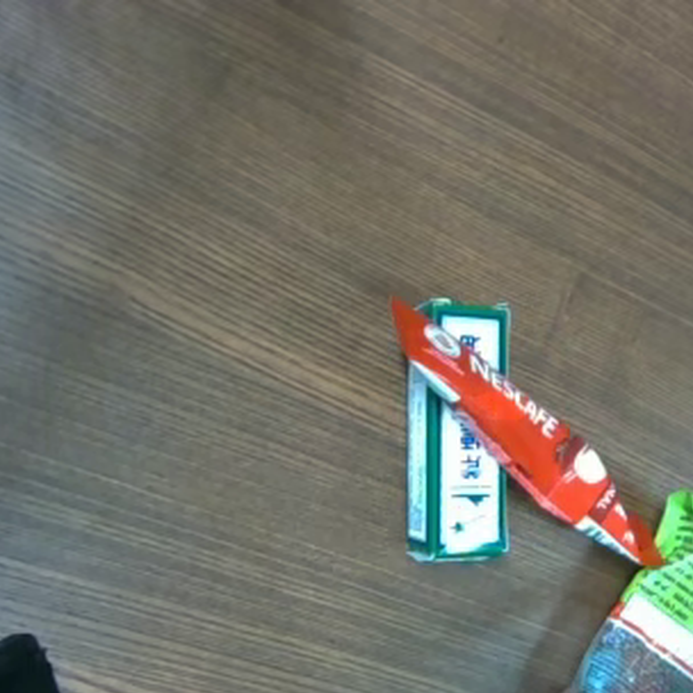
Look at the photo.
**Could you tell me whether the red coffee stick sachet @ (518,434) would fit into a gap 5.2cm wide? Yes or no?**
yes

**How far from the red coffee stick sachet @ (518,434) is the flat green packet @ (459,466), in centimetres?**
Roughly 2.6cm.

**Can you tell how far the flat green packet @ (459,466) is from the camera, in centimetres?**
Roughly 27.2cm.

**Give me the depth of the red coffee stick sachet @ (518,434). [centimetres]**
I'd estimate 27.8cm.

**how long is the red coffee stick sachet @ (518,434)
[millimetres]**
Best guess, 153mm.

